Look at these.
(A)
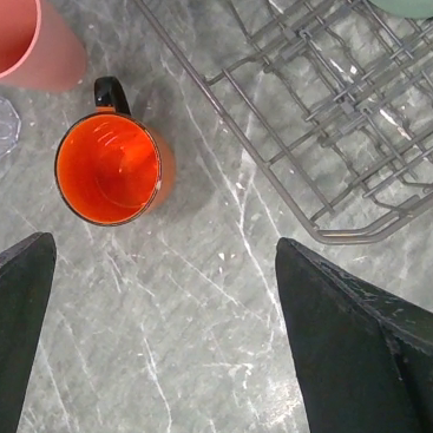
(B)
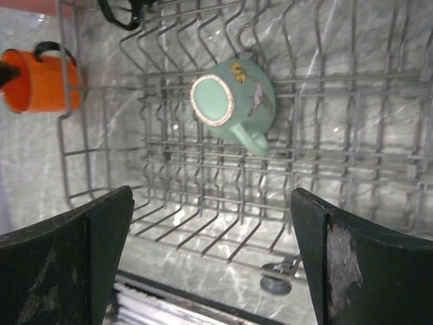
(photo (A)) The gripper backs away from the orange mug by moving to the right.
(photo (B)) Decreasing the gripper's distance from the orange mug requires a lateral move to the left.
